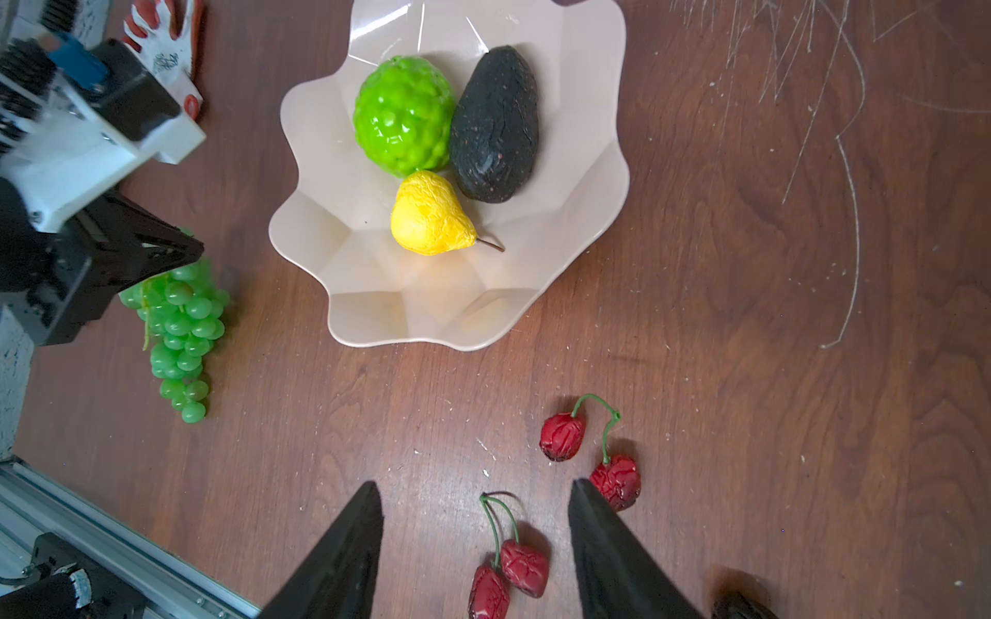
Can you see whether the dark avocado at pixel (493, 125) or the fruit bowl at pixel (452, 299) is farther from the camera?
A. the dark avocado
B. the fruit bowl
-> B
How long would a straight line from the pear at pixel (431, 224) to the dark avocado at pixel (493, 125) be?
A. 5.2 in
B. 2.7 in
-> B
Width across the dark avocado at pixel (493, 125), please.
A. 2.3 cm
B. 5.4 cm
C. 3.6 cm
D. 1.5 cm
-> B
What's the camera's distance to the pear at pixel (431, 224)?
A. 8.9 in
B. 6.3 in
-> A
